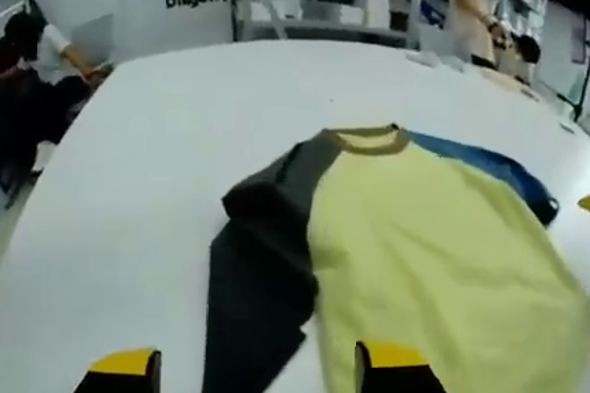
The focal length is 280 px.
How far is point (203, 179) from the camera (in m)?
0.299
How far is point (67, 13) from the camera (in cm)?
134.3
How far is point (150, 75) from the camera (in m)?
0.618
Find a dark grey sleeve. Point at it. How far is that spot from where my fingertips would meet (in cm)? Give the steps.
Where the fingertips would meet: pixel (250, 327), depth ≈ 12.4 cm
Dark grey sleeve: pixel (263, 288), depth ≈ 19.7 cm
Ahead = object depth − fingertip depth = 19.7 − 12.4 = 7.3 cm
Right of the fingertips ≈ 0.8 cm
Down from the fingertips ≈ 0.0 cm
Distance = √(ahead² + right² + down²) = √(7.3² + 0.8² + 0.0²) = 7.3 cm
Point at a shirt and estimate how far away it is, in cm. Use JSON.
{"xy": [51, 65], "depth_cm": 120.5}
